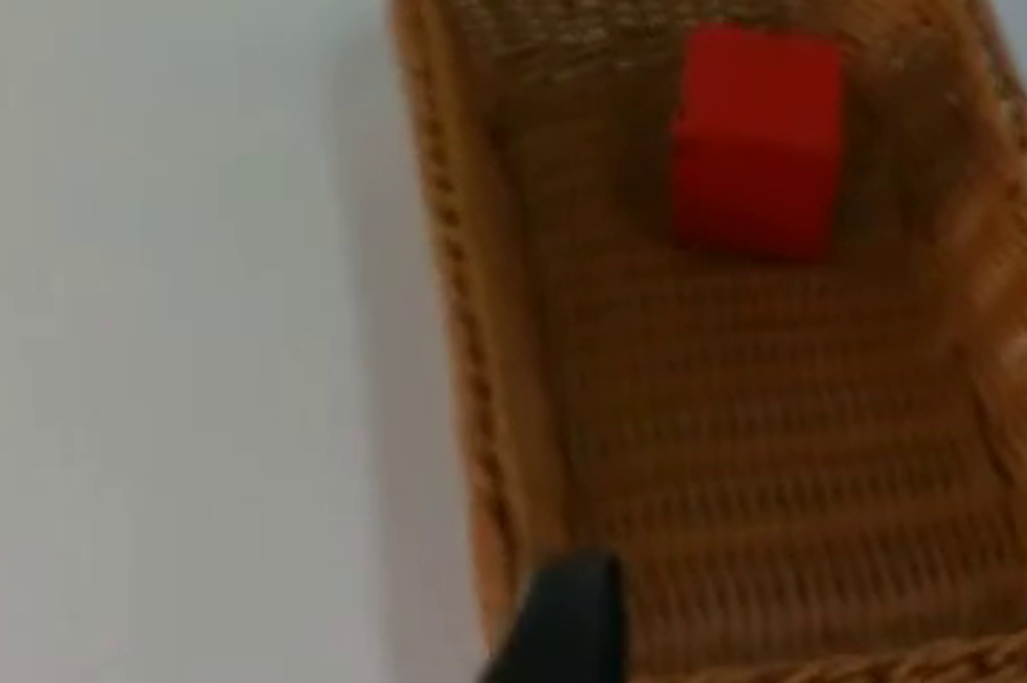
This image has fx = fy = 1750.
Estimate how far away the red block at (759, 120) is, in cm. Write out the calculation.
Actual span ≈ 6.8 cm
Opposite edges: (743, 253), (771, 35)
Span in the image = √((771 − 743)² + (253 − 35)²) = 220 px
Distance = focal length × actual span ÷ span in the image = 1750 × 6.8 ÷ 220 = 54.1 cm
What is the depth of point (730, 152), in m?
0.512
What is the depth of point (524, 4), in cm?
59.1
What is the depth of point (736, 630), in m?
0.465
